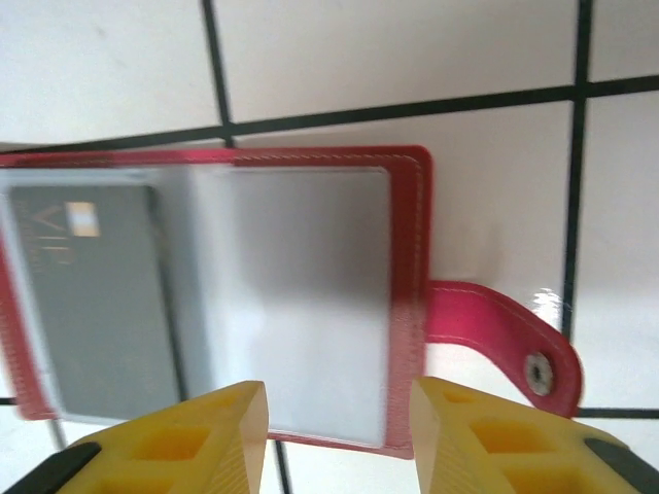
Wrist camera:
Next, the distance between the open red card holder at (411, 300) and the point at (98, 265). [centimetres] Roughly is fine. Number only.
10
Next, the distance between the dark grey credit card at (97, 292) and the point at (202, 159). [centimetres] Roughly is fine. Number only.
6
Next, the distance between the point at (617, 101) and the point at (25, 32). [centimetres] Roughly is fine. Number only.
17
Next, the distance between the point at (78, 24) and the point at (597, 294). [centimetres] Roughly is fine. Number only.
18
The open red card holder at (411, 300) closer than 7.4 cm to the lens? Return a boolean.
False
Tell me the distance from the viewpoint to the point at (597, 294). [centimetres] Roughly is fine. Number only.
12
